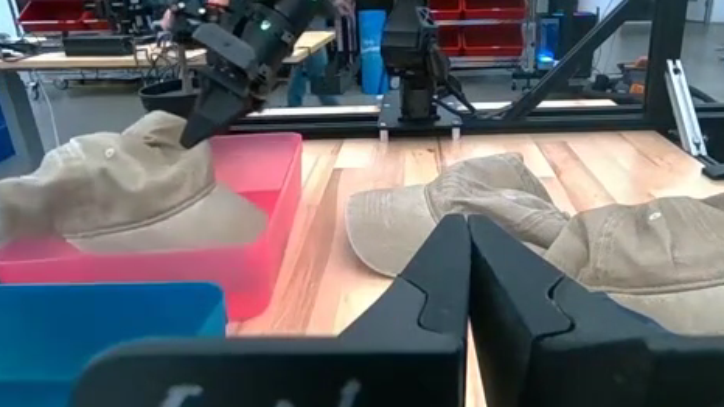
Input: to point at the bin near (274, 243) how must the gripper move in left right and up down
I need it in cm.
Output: left: 12.7 centimetres, then down: 14.4 centimetres
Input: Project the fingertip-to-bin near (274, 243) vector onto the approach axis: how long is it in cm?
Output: 24.8 centimetres
